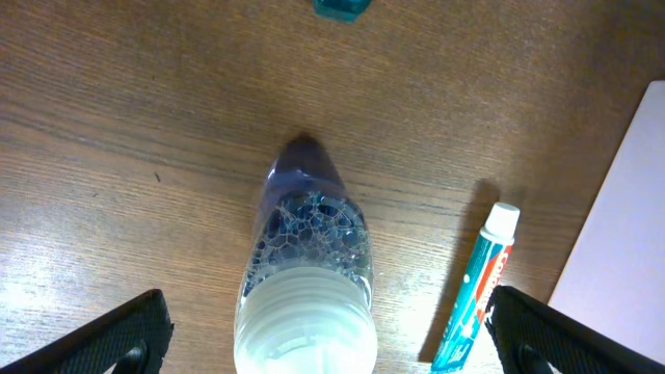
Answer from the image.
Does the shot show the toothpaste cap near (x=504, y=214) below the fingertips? no
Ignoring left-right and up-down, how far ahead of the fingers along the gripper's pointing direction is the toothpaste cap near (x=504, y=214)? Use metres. 0.116
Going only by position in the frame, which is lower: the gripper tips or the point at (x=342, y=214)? the gripper tips
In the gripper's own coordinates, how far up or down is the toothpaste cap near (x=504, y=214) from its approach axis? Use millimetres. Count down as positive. 39
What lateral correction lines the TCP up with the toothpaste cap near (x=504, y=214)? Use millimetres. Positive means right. 111
